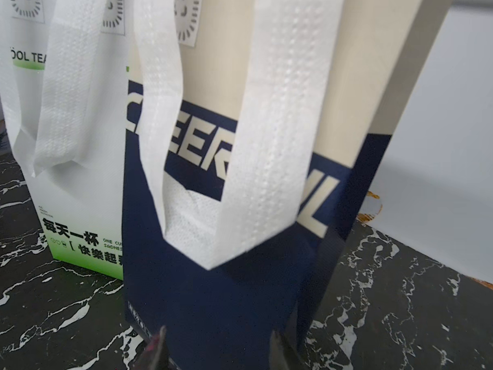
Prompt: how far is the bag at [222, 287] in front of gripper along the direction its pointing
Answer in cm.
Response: ~3.2 centimetres.

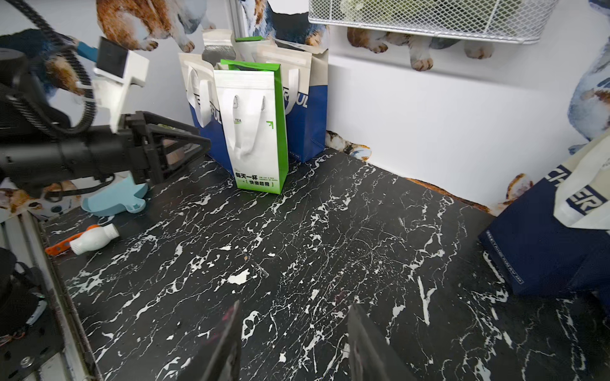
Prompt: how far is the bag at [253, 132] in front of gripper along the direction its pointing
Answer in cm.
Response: ~38.9 centimetres.

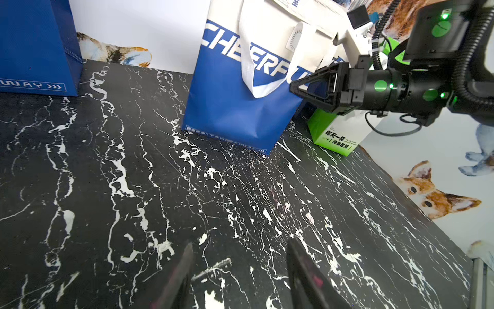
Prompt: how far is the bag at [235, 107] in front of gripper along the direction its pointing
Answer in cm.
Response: ~25.2 centimetres.

